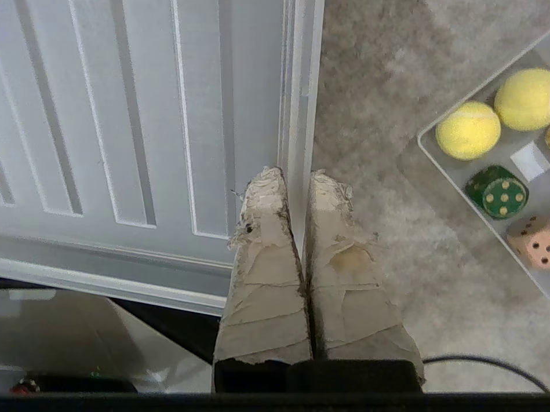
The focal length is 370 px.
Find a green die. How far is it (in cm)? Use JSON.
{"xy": [496, 190], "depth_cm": 42.0}
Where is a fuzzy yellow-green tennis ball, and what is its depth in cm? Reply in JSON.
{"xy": [532, 95], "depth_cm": 38.3}
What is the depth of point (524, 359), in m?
0.517
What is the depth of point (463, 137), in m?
0.406
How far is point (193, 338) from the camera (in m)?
0.355
